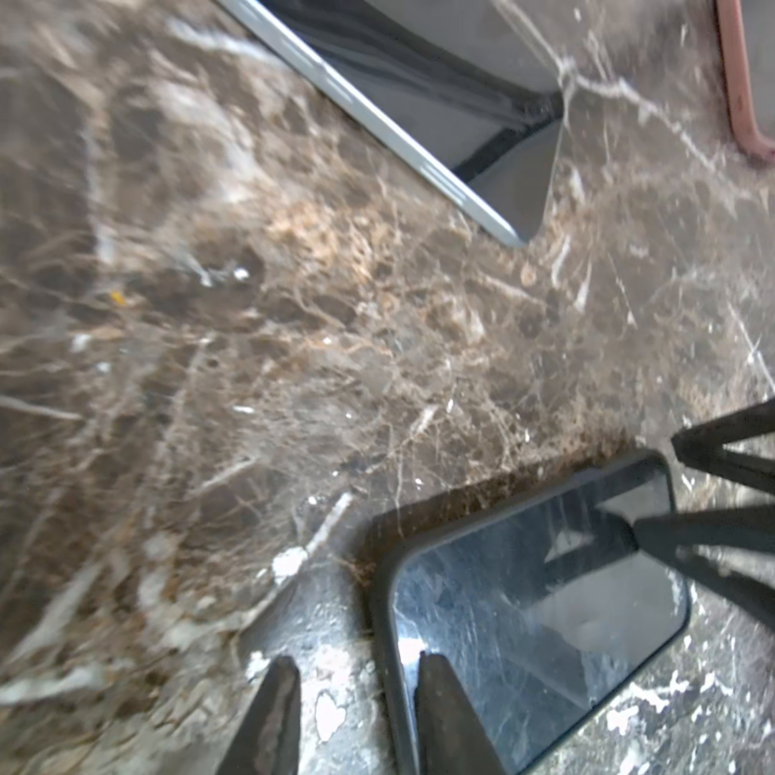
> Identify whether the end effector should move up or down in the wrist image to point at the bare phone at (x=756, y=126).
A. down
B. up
B.
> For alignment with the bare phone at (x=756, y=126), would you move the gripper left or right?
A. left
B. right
B.
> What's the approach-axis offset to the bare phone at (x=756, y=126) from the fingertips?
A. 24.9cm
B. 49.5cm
A.
